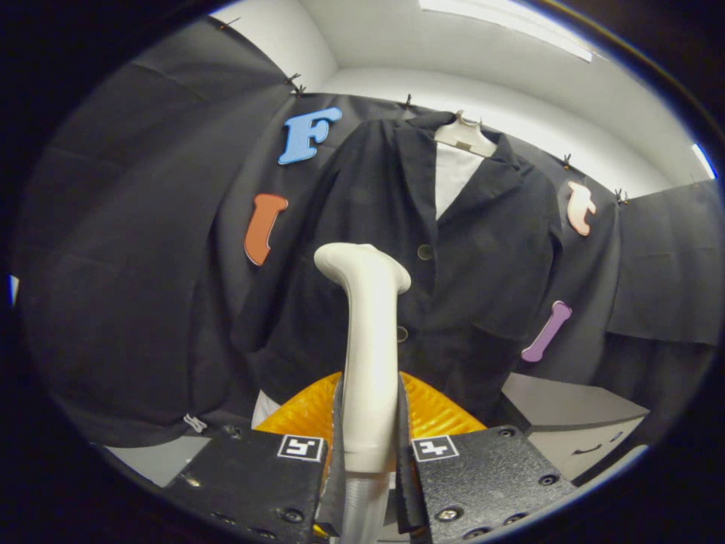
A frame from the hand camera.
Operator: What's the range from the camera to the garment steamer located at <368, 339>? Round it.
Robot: 12 cm
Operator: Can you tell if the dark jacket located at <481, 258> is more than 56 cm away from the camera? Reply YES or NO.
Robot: NO
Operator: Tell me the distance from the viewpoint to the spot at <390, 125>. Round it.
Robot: 35 cm
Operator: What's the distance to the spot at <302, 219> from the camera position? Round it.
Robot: 34 cm
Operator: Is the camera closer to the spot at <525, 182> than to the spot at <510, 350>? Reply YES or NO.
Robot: NO
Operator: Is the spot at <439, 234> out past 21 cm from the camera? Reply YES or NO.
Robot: YES
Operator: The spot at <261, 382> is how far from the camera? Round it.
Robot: 29 cm
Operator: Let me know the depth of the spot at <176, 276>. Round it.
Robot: 63 cm
